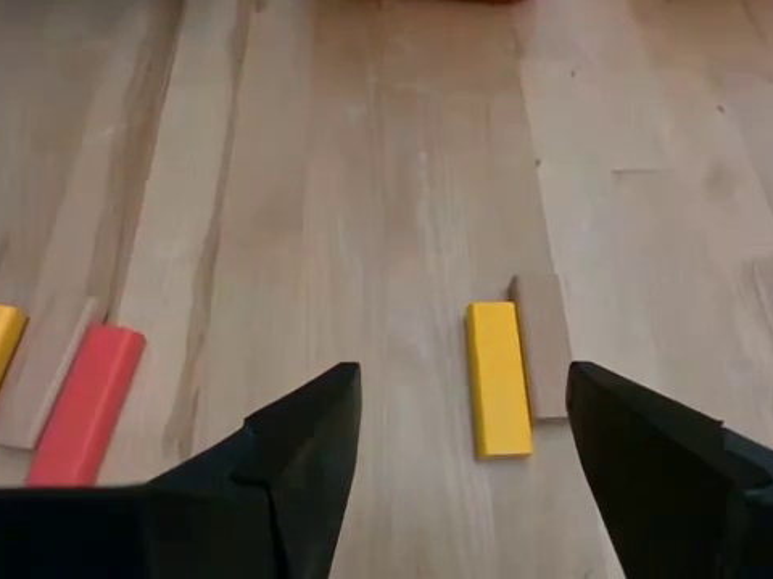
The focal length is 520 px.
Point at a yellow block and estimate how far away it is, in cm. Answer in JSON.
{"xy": [498, 378], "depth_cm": 24.8}
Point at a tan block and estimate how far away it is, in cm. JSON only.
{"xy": [541, 341], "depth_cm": 25.7}
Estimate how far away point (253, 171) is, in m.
0.312
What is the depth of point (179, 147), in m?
0.318
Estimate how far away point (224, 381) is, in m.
0.257
